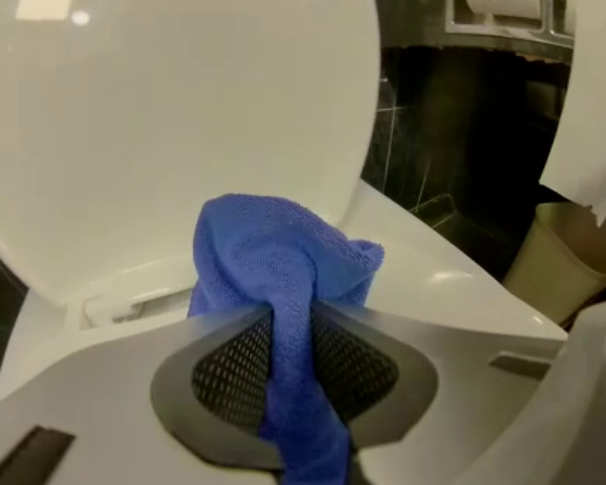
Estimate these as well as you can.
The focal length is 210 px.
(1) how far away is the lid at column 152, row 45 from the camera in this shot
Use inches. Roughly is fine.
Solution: 3 inches
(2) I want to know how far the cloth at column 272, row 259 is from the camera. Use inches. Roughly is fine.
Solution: 4 inches
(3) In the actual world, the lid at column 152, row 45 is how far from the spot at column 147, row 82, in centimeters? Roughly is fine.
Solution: 2 centimeters
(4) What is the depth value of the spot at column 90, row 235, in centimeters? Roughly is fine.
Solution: 10 centimeters
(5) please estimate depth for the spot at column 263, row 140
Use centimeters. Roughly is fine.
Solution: 12 centimeters
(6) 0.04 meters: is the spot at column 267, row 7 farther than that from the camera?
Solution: yes
